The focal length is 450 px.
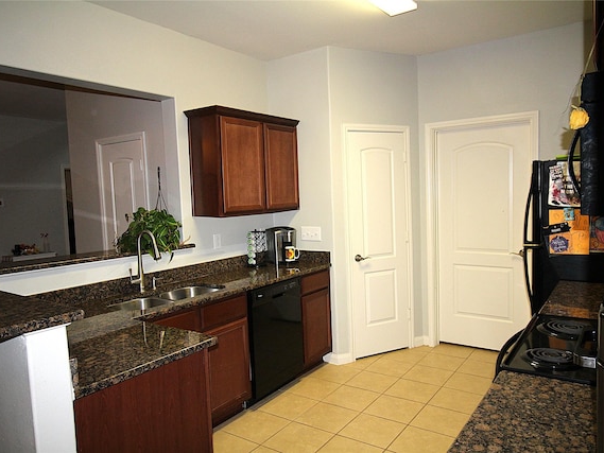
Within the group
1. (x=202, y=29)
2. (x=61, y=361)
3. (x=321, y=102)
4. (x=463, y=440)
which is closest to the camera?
(x=463, y=440)

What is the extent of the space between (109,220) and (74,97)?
1394 mm

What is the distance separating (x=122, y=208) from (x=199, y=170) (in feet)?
4.23

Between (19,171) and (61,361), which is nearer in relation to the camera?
(61,361)

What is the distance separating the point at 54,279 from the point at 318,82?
2.61m

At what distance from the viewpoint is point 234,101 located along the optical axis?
152 inches

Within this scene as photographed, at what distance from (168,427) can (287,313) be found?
1.79 metres

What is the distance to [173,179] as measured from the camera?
3.47m

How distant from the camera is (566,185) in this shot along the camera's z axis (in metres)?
2.80

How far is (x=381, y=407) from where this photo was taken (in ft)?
10.4

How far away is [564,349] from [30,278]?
2.70 metres

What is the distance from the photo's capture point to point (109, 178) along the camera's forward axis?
439 centimetres

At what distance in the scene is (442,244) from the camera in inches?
175

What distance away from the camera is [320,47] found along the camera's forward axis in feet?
12.7

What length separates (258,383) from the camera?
3194 mm

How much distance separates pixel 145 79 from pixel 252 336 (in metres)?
1.99

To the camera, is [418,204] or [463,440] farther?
[418,204]

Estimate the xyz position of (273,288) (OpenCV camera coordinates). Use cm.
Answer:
(-22, 46, 335)

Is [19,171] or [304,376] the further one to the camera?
[19,171]

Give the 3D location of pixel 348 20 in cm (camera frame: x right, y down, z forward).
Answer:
(35, -153, 331)

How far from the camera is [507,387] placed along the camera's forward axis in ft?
4.67

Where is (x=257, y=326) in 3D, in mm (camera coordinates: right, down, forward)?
(-322, 719, 3204)

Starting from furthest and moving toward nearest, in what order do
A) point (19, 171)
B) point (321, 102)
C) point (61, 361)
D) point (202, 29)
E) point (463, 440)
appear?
point (19, 171) → point (321, 102) → point (202, 29) → point (61, 361) → point (463, 440)
